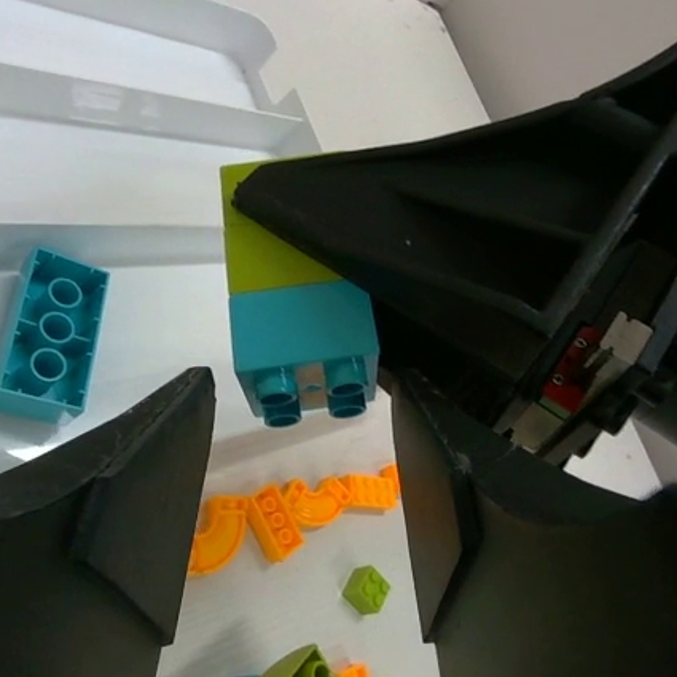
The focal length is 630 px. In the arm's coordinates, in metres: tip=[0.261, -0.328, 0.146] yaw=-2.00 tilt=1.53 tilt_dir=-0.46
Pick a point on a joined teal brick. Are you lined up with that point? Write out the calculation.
Joined teal brick: pixel (303, 344)
Going straight down, the gripper lands at: (310, 380)
Gap right in the image: about -0.011 m
Gap up in the image: about 0.000 m
Image right, in the arm's axes = (cos(yaw), sin(yaw)) = (cos(-2.00), sin(-2.00)) = (-0.416, -0.909)
Image up, in the arm's axes = (-sin(yaw), cos(yaw)) = (0.909, -0.416)
Move = gap right * image right + gap up * image up = -0.011 * (-0.416, -0.909) + 0.000 * (0.909, -0.416) = (0.005, 0.010) m
Target = tip + move = (0.261, -0.328) + (0.005, 0.010) = (0.266, -0.318) m
Length of the move = sqrt(0.005^2 + 0.010^2) = 0.011 m
Lined up (within 0.02 m)? 0.011 < 0.02, so yes
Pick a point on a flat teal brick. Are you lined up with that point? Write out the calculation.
Flat teal brick: pixel (48, 332)
Going straight down, the gripper lands at: (310, 380)
Gap right in the image: about -0.039 m
Gap up in the image: about 0.064 m
Image right, in the arm's axes = (cos(yaw), sin(yaw)) = (cos(-2.00), sin(-2.00)) = (-0.416, -0.909)
Image up, in the arm's axes = (-sin(yaw), cos(yaw)) = (0.909, -0.416)
Move = gap right * image right + gap up * image up = -0.039 * (-0.416, -0.909) + 0.064 * (0.909, -0.416) = (0.074, 0.009) m
Target = tip + move = (0.261, -0.328) + (0.074, 0.009) = (0.335, -0.319) m
Length of the move = sqrt(0.074^2 + 0.009^2) = 0.075 m
Lined up (within 0.02 m)? 0.075 >= 0.02, so no
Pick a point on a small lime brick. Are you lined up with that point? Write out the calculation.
Small lime brick: pixel (367, 588)
Going straight down, the gripper lands at: (310, 380)
Gap right in the image: about 0.134 m
Gap up in the image: about -0.007 m
Image right, in the arm's axes = (cos(yaw), sin(yaw)) = (cos(-2.00), sin(-2.00)) = (-0.416, -0.909)
Image up, in the arm's axes = (-sin(yaw), cos(yaw)) = (0.909, -0.416)
Move = gap right * image right + gap up * image up = 0.134 * (-0.416, -0.909) + (-0.007) * (0.909, -0.416) = (-0.062, -0.119) m
Target = tip + move = (0.261, -0.328) + (-0.062, -0.119) = (0.199, -0.447) m
Length of the move = sqrt((-0.062)^2 + (-0.119)^2) = 0.134 m
Lined up (within 0.02 m)? 0.134 >= 0.02, so no
